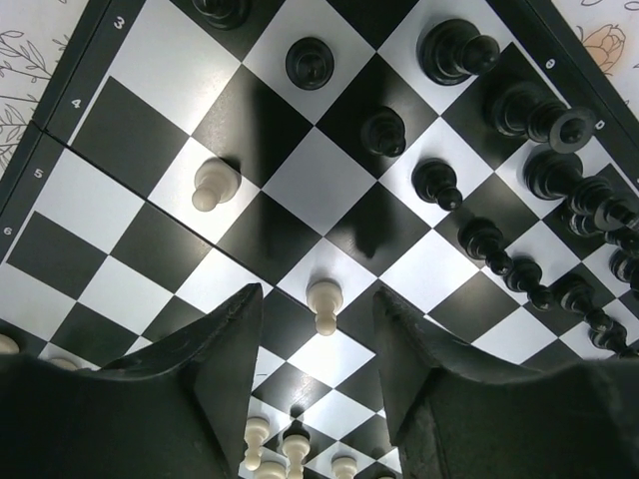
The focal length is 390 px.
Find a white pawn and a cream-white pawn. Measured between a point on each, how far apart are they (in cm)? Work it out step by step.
White pawn: pixel (218, 180), depth ~ 13.6 cm
Cream-white pawn: pixel (258, 429), depth ~ 21.0 cm
Gap in the image plane ~ 12.4 cm
Depth gap = 21.0 - 13.6 = 7.4 cm
Straight-line distance = sqrt(gap in the image plane**2 + depth gap**2) = sqrt(12.4**2 + 7.4**2) = 14.4 cm
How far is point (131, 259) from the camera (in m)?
0.163
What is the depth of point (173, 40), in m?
0.124
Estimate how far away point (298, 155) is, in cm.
14.3
